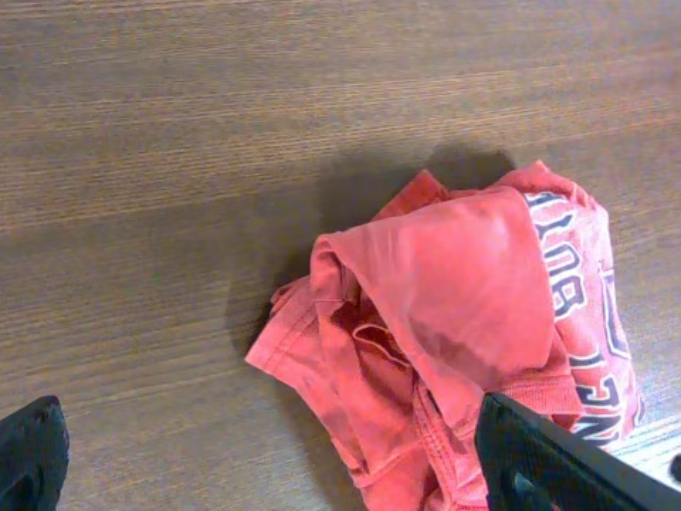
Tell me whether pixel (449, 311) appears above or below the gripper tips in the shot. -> above
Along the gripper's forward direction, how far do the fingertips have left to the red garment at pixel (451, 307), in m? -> 0.122 m
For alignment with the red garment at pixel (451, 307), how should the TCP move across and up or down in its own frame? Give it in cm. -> right 8.8 cm and down 5.0 cm
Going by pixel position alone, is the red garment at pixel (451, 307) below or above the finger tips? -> above
